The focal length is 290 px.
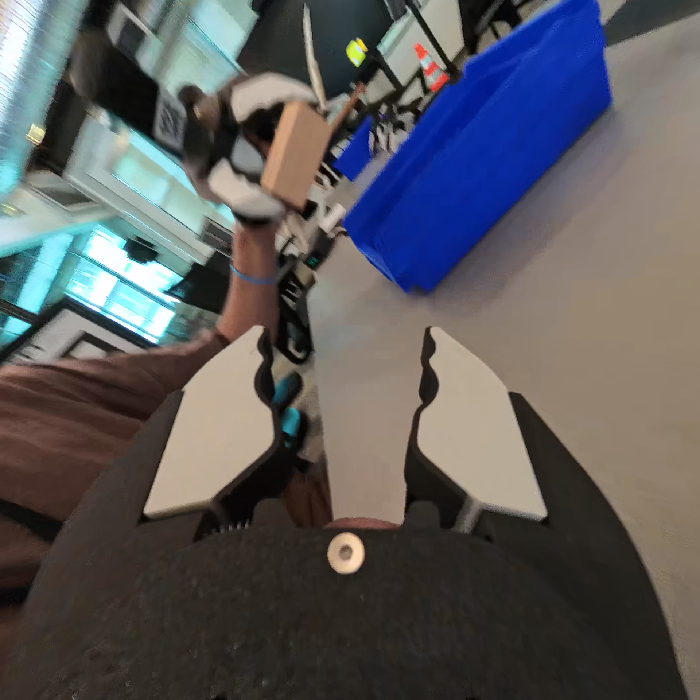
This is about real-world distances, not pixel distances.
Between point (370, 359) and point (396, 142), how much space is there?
96.5cm

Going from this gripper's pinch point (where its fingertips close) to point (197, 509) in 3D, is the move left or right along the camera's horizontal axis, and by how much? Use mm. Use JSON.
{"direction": "left", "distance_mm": 30}

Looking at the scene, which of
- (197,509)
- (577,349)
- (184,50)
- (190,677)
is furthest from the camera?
(184,50)

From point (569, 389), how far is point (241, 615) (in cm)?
22.2

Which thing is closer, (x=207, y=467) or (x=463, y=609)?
(x=463, y=609)

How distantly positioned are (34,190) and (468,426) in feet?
17.206

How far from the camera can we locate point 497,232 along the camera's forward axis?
337mm

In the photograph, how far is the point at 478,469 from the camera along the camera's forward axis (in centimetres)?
6.7

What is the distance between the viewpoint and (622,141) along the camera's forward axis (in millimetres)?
270

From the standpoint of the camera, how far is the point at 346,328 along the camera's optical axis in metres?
0.511

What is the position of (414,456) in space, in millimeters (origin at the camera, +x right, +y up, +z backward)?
(16, -26, -71)

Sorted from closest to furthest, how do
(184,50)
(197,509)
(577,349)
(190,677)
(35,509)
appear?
(190,677) < (197,509) < (577,349) < (35,509) < (184,50)

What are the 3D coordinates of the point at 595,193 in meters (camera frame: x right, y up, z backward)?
(0.220, 0.140, -0.263)

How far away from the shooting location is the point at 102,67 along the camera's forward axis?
0.687ft

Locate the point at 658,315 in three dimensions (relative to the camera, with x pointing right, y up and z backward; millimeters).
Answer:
(188, 21, -179)

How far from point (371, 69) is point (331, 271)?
3.473m

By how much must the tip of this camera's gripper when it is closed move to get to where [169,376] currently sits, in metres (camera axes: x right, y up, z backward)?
(-0.262, -0.048, -0.285)

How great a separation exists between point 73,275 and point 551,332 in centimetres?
571.4

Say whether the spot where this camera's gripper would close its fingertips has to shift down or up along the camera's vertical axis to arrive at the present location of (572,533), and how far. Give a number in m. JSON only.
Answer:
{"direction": "down", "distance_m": 0.045}

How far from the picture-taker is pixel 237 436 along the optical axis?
0.074 meters

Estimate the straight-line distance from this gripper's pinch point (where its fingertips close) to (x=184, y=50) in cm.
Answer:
562.2

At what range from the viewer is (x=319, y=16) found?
2.762m

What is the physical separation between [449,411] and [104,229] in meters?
5.600

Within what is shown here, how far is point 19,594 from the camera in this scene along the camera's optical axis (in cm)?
20.7

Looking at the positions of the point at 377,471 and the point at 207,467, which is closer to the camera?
the point at 207,467

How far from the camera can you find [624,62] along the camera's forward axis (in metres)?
0.329

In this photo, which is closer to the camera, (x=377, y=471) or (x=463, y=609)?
(x=463, y=609)
